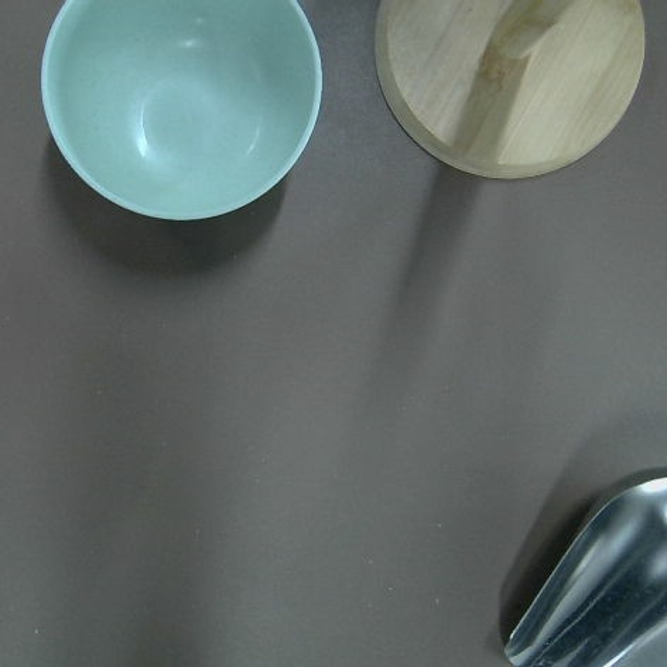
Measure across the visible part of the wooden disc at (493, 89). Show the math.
Real size ~ 13.9 cm
Edge pixels: (383, 89), (635, 89)
Apparent size = 635 - 383 = 252 px
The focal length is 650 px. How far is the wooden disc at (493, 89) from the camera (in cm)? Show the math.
Distance from the camera = focal length * real size / apparent size = 650 * 13.9 / 252 = 35.9 cm
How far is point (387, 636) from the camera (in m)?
0.366
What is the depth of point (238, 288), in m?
0.368
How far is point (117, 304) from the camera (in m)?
0.367
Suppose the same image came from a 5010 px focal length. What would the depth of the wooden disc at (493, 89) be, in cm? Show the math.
Distance from the camera = focal length * real size / apparent size = 5010 * 13.9 / 252 = 276.3 cm
